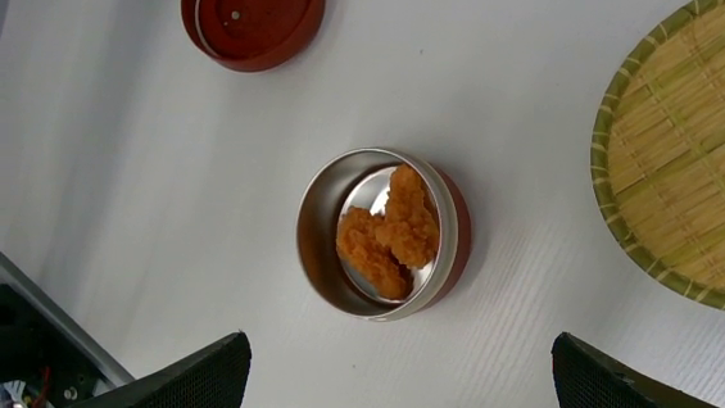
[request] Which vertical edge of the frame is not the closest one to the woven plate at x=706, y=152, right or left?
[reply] Left
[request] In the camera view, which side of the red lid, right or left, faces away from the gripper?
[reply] Left
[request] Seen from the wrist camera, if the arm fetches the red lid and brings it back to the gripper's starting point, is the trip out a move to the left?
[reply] Yes
